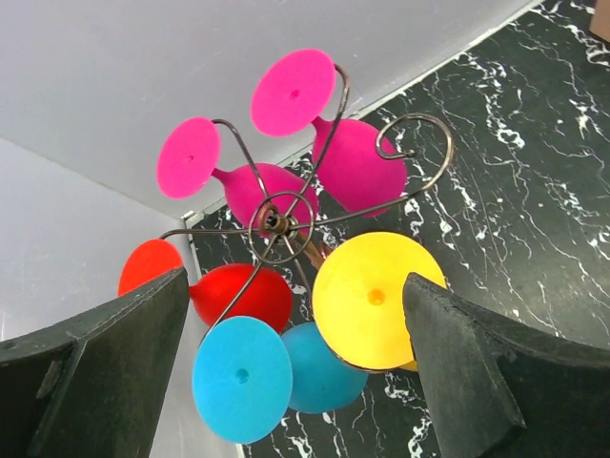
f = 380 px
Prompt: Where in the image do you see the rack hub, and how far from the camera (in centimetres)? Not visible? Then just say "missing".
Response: x=274, y=222, 27.1 centimetres

